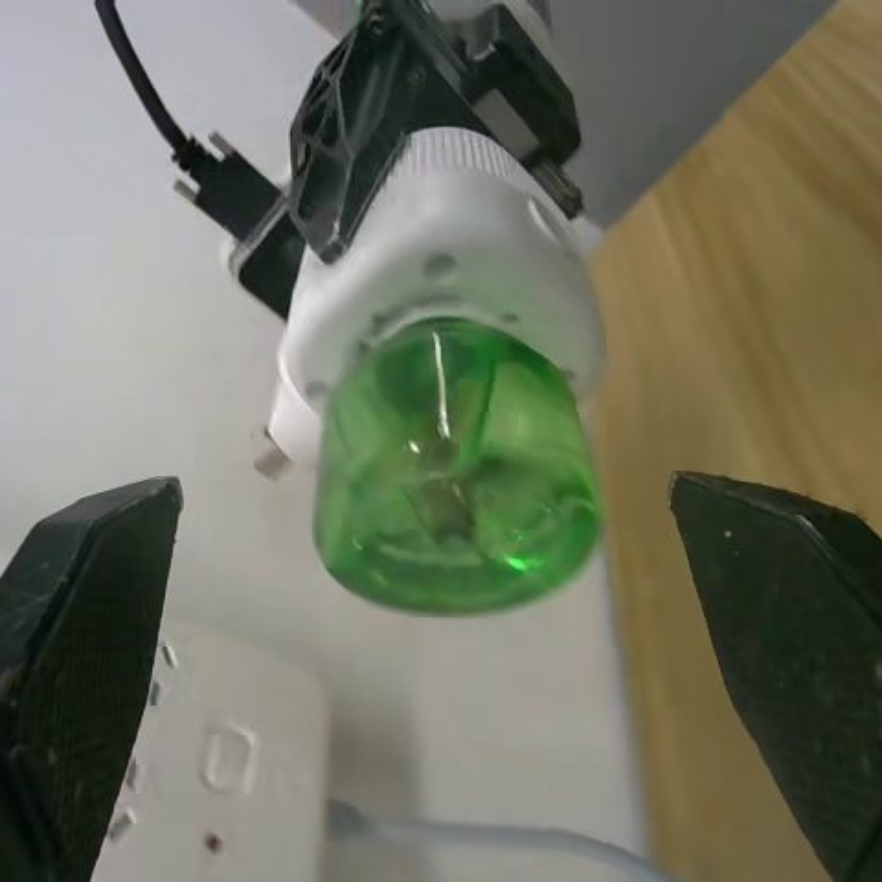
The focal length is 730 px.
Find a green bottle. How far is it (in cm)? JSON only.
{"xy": [418, 531], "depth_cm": 11.1}
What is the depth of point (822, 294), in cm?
40.0
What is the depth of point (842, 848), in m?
0.068
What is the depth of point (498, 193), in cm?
11.4
